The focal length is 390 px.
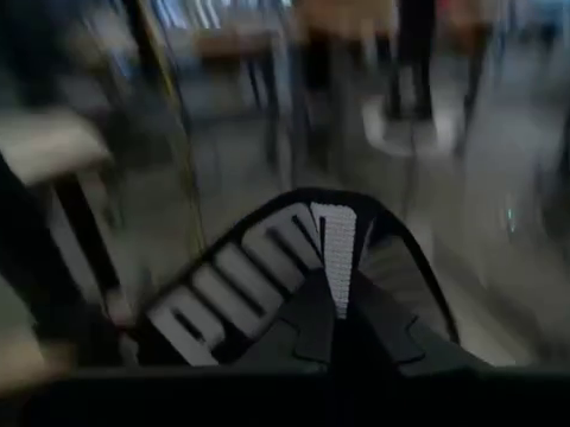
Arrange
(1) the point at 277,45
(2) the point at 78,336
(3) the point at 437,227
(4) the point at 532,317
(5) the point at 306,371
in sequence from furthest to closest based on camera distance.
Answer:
(1) the point at 277,45 → (3) the point at 437,227 → (4) the point at 532,317 → (2) the point at 78,336 → (5) the point at 306,371

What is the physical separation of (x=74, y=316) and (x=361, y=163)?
221.3 cm

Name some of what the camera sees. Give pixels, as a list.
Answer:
- white lettering (261, 279)

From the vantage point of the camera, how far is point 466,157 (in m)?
2.506

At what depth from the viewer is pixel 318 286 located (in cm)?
9.0

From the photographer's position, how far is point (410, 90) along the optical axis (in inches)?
58.20

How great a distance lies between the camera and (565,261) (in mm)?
1684

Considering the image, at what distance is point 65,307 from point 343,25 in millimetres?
2070

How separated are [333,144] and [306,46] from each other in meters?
0.628

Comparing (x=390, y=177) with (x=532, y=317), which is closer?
(x=532, y=317)

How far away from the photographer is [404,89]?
148.3 cm

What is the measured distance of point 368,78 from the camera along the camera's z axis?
2.282 meters

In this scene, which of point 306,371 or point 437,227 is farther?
point 437,227

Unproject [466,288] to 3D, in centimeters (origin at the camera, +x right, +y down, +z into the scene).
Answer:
(77.8, 32.4, 162.1)

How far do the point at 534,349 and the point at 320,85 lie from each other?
5.757 ft

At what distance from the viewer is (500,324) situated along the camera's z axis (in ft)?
4.778

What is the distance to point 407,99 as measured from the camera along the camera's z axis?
1492 millimetres

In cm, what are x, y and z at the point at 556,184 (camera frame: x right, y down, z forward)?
(157.6, -16.9, 216.5)
